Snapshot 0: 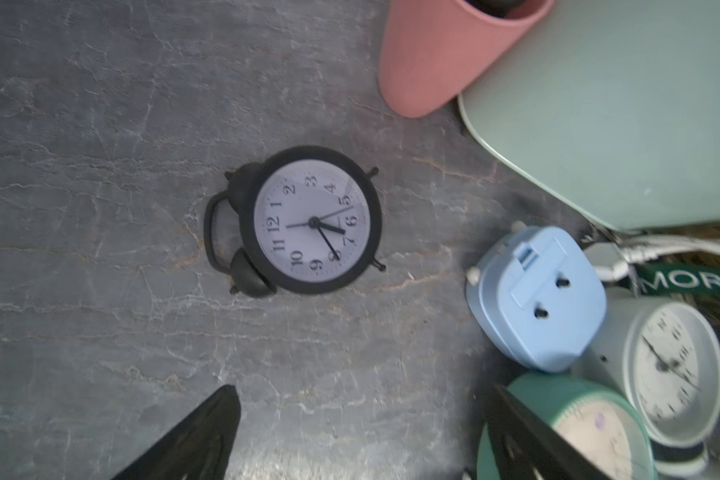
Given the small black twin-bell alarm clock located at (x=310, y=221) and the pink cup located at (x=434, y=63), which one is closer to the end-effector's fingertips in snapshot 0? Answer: small black twin-bell alarm clock
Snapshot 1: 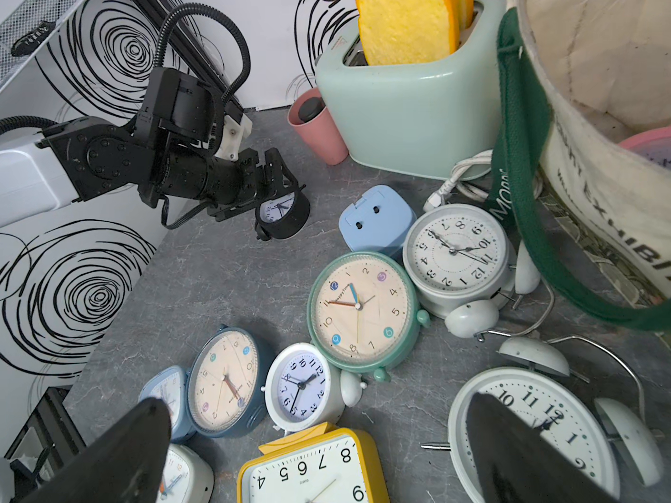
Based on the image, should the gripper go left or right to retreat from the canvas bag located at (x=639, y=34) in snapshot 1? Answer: left
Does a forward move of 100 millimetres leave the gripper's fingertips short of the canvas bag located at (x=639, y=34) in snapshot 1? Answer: yes
